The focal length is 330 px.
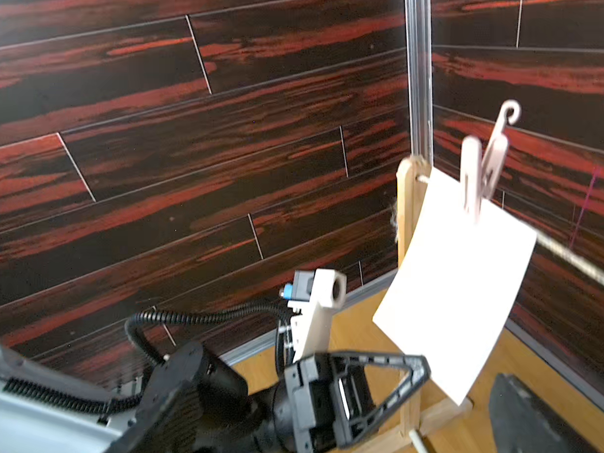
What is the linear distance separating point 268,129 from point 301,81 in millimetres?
108

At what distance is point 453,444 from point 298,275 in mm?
406

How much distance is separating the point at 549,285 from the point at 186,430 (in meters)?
0.65

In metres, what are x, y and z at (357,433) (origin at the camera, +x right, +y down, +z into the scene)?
(0.044, 0.146, 0.256)

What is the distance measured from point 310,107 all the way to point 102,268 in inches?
19.12

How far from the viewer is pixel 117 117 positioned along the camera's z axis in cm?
56.4

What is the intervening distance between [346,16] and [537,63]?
344 millimetres

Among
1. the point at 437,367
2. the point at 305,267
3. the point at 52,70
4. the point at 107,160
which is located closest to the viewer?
the point at 437,367

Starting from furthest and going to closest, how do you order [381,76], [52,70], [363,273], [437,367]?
1. [363,273]
2. [381,76]
3. [52,70]
4. [437,367]

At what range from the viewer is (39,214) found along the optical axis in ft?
1.94

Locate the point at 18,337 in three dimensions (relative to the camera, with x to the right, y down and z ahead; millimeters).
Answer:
(-503, 184, 664)

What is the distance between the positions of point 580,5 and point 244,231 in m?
0.65

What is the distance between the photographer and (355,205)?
79.2 cm

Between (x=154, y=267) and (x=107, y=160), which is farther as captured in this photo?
(x=154, y=267)

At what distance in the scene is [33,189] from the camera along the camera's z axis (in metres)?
0.57

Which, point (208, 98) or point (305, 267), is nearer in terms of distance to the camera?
point (208, 98)

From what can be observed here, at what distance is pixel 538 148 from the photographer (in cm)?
47.4

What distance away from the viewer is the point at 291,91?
2.066ft

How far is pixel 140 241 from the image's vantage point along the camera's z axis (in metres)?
0.66

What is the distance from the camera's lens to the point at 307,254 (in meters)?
0.81

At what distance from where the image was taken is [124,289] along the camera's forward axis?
0.69 meters

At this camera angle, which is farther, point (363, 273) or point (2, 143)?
point (363, 273)

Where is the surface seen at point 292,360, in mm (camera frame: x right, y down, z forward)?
(-6, 115, 315)
